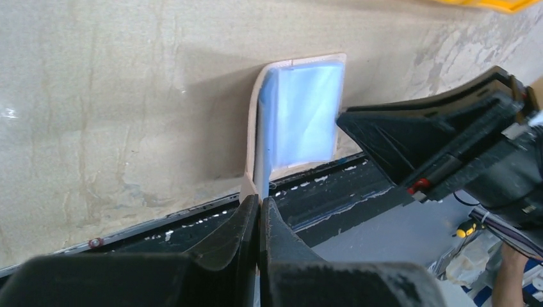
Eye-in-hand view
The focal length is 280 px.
Prompt: Of point (313,221) and point (26,254), is the latter farther from the camera?
A: Yes
B: No
Response: B

Prompt: For this photo, is point (172,224) or point (376,234) closer to the camera?
A: point (376,234)
B: point (172,224)
Response: B

Prompt: how far point (133,86) from point (172,224)
A: 19 cm
B: 12 cm
Response: B

